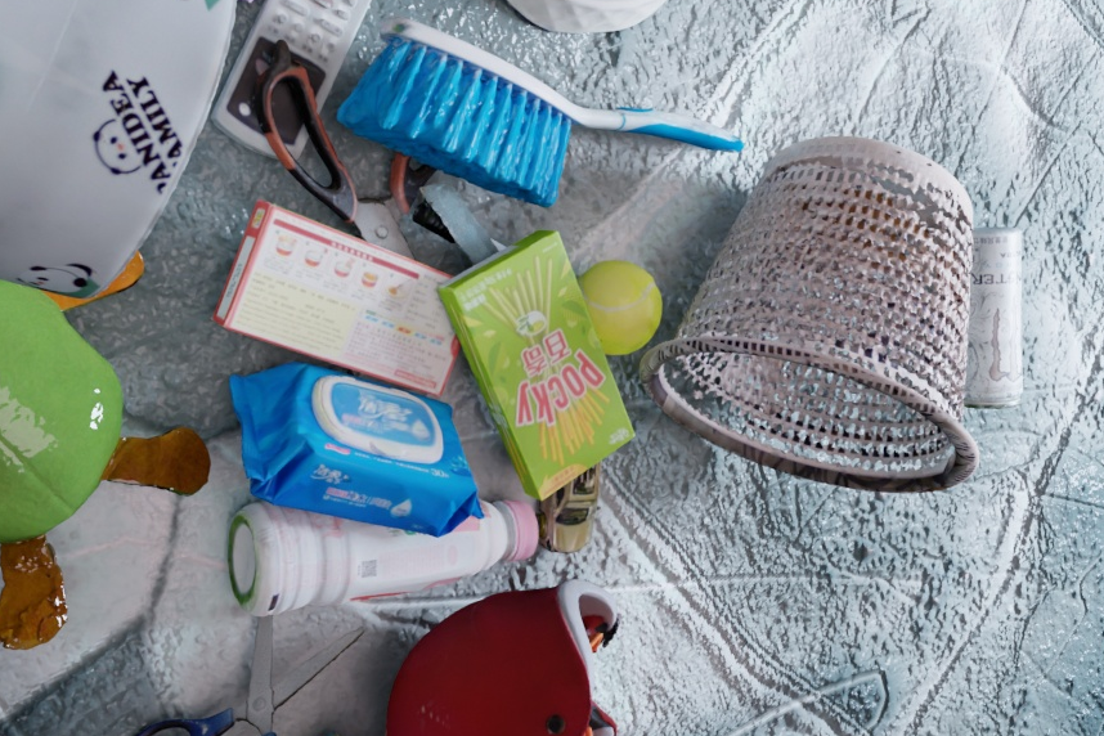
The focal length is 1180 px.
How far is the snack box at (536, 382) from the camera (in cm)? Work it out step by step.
Edges: (495, 254), (585, 471)
Real size across the view ≈ 15.2 cm
Size in pixels = √((585 - 495)² + (471 - 254)²) = 235 px
Depth = focal length · real size / size in pixels = 1180 · 15.2 / 235 = 76.3 cm
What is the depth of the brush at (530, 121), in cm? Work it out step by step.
Edges: (388, 27), (740, 150)
Real size across the view ≈ 24.6 cm
Size in pixels = √((740 - 388)² + (150 - 27)²) = 373 px
Depth = focal length · real size / size in pixels = 1180 · 24.6 / 373 = 77.8 cm
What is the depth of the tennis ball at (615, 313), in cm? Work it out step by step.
Edges: (608, 260), (639, 349)
Real size across the view ≈ 6.5 cm
Size in pixels = √((639 - 608)² + (349 - 260)²) = 94 px
Depth = focal length · real size / size in pixels = 1180 · 6.5 / 94 = 81.6 cm
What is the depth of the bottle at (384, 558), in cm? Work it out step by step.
Edges: (228, 554), (533, 554)
Real size across the view ≈ 19.4 cm
Size in pixels = 533 - 228 = 305 px
Depth = focal length · real size / size in pixels = 1180 · 19.4 / 305 = 75.1 cm
